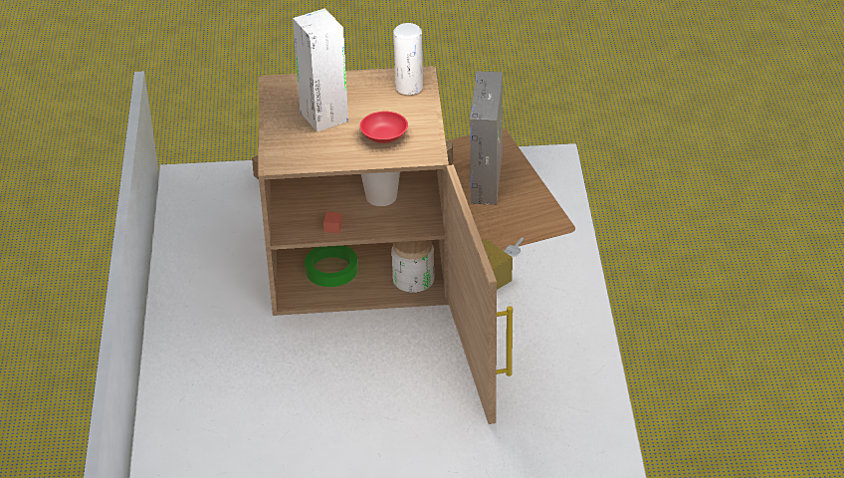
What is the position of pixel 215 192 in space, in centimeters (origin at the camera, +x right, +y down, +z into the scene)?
(-43.3, -9.7, 370.5)

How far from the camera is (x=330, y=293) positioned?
343.4 cm

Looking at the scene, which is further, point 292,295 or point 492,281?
point 292,295

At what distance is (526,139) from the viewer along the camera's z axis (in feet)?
17.428

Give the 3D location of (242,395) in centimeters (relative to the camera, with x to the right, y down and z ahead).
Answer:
(-32.8, 28.7, 323.4)

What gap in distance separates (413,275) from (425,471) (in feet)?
1.511

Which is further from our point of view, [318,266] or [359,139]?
[318,266]

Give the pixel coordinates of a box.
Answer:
[486,137]

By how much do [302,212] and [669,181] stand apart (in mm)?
2012

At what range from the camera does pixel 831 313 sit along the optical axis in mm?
4684

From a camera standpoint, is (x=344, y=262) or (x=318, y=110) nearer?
(x=318, y=110)

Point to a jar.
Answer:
[413,265]

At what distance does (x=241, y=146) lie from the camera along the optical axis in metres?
5.317

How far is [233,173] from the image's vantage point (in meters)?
3.755

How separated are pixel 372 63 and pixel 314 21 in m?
2.462

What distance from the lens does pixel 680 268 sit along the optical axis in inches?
190.48

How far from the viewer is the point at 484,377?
312.9 cm

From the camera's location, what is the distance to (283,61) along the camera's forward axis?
223.24 inches

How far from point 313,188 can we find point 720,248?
5.934 ft
